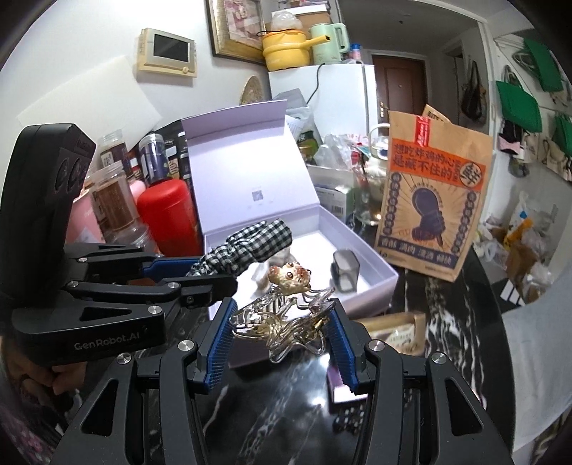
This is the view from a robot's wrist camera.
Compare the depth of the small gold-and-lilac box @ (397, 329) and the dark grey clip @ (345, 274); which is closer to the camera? The small gold-and-lilac box
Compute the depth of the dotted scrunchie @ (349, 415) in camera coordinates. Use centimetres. About 14.9 centimetres
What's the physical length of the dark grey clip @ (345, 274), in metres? About 0.062 metres
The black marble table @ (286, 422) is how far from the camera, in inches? About 6.6 inches
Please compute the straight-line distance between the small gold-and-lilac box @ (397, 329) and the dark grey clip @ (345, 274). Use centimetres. About 10.6 centimetres
